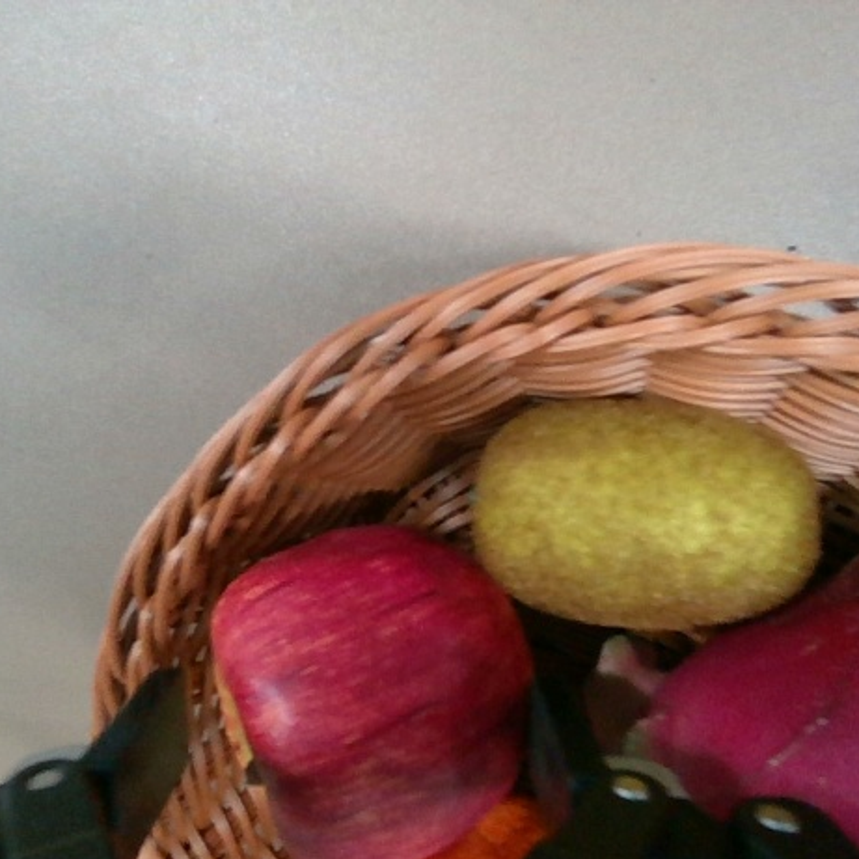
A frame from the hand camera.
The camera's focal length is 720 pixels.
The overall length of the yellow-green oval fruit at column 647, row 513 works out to 6.4 centimeters.
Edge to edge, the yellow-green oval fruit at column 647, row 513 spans 4.5 centimeters.
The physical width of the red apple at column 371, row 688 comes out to 5.8 centimeters.
